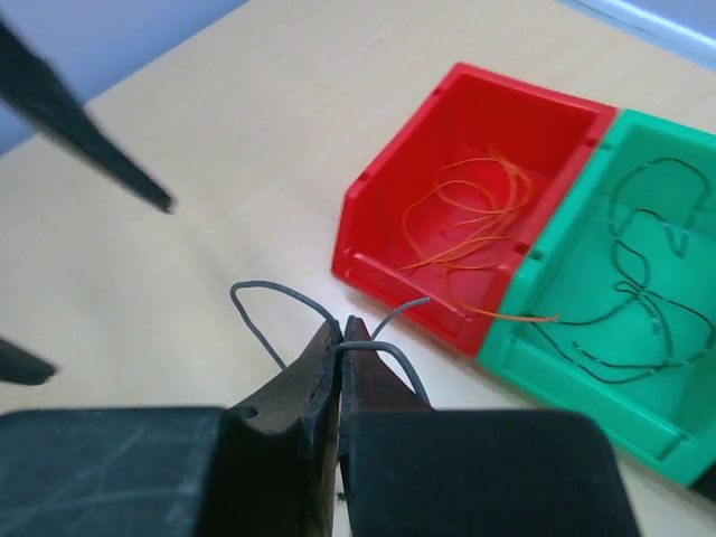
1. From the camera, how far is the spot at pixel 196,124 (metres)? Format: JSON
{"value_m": 0.485}
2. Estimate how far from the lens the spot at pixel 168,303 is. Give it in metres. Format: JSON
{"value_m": 0.379}
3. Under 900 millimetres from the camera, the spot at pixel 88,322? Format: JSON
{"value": true}
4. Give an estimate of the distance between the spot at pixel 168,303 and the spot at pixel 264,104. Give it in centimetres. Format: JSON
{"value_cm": 23.8}
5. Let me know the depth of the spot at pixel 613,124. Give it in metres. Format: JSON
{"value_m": 0.277}
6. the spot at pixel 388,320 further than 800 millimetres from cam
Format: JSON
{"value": false}
